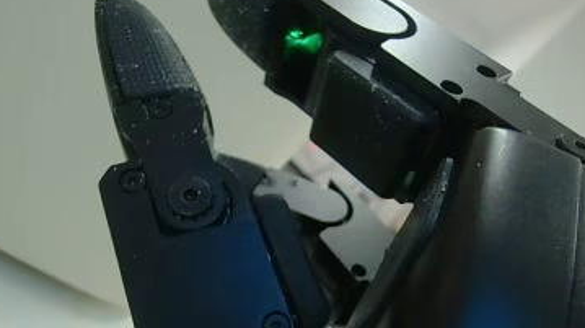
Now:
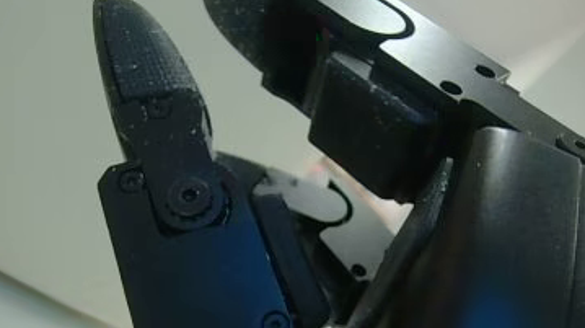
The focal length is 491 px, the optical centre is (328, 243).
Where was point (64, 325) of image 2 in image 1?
[54, 299]
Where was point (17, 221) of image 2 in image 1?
[1, 191]
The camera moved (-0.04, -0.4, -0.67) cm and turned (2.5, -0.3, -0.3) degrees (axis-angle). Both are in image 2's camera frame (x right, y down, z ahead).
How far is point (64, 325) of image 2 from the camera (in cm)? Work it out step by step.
Match in image 1: (54, 299)
Lens distortion: small
With the camera's turn undone = (54, 299) rotated by (-2.5, 0.3, 0.3) degrees = (55, 319)
Shift in x = 55 − 64 = -9 px, too small to triangulate
Depth ≈ 23.1 cm
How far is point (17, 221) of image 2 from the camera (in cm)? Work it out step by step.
Match in image 1: (1, 191)
Lens distortion: small
With the camera's turn undone = (1, 191) rotated by (-2.5, 0.3, 0.3) degrees = (6, 211)
Shift in x = 6 − 17 = -11 px
Pixels from centre = 6 − 328 = -322 px
Depth = (focal length × move right − pixels from centre × move ahead) ÷ shift = (491 × (-0.04) − (-322) × (-0.67)) ÷ (-11) = (-19.64 − 215.74) ÷ (-11) = -235.38 ÷ (-11) = 21.4 cm
